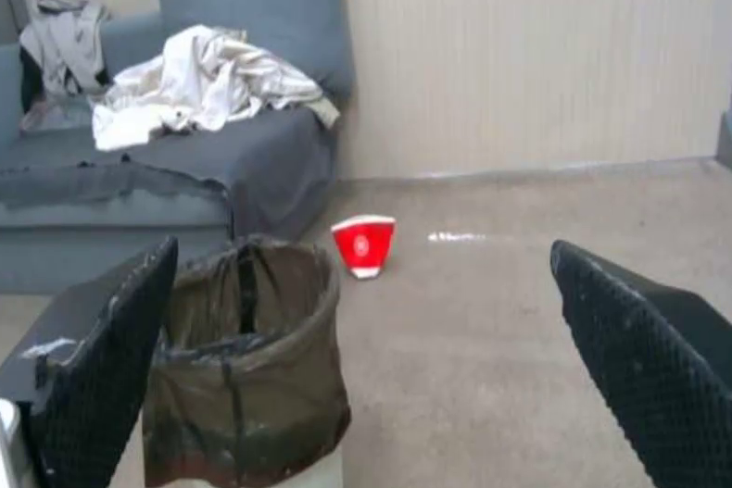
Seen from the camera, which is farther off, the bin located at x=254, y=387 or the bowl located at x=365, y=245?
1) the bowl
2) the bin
1)
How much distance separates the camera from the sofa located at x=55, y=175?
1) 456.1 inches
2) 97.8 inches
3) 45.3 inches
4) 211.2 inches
3)
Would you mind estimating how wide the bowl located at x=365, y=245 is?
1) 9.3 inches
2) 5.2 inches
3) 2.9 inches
2)
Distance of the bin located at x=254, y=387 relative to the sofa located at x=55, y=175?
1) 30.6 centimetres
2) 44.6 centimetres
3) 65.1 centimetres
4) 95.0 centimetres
4)
